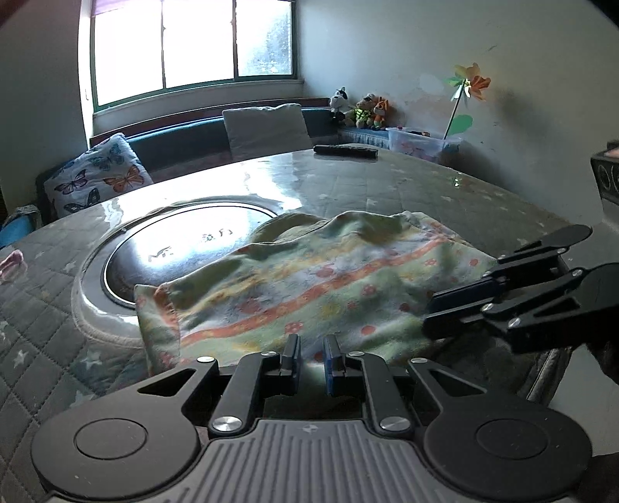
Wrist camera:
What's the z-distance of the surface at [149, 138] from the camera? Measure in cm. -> 148.6 cm.
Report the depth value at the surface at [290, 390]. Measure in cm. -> 10.4 cm.
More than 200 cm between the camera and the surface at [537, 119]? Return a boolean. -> False
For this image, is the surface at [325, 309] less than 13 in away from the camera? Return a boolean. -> True
